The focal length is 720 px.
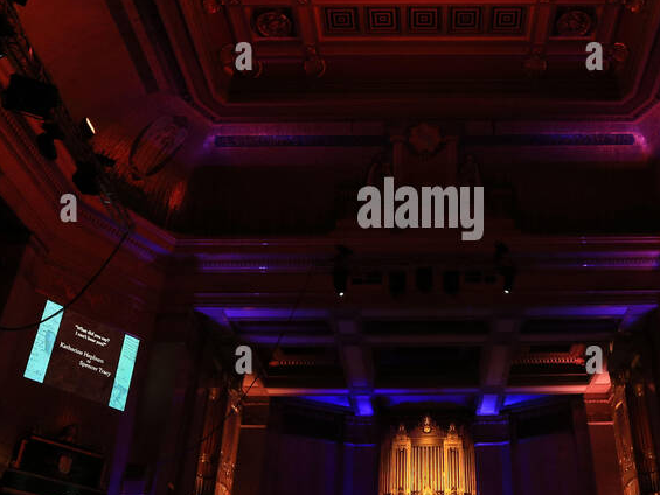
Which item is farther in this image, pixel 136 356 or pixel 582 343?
pixel 582 343

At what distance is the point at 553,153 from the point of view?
57.7ft

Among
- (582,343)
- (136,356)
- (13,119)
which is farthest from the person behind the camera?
(582,343)

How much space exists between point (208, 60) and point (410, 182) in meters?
5.34

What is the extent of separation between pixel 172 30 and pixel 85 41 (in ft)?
5.37

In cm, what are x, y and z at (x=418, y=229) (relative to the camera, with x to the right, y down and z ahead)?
(215, -41, 1675)

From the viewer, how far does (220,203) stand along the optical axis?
60.0 ft

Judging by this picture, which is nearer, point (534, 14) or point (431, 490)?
point (534, 14)

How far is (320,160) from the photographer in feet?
60.6

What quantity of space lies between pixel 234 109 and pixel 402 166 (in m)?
4.19

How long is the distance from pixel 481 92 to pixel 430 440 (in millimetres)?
11148

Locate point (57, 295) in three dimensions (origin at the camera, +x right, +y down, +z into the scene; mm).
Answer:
(-5326, 997, 15121)

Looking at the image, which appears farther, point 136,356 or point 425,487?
point 425,487

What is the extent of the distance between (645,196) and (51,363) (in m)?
13.7

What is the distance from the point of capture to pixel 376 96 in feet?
55.8

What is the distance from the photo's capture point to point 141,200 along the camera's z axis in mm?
16865

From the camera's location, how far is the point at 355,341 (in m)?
18.4

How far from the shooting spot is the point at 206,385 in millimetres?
17025

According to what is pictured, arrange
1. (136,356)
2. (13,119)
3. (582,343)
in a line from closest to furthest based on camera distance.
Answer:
(13,119)
(136,356)
(582,343)

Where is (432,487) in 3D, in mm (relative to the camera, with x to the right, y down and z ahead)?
(3197, 7335, 21424)

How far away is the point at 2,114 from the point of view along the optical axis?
1348 cm

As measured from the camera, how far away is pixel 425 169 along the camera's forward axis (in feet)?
56.9

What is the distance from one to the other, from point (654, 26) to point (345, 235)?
319 inches
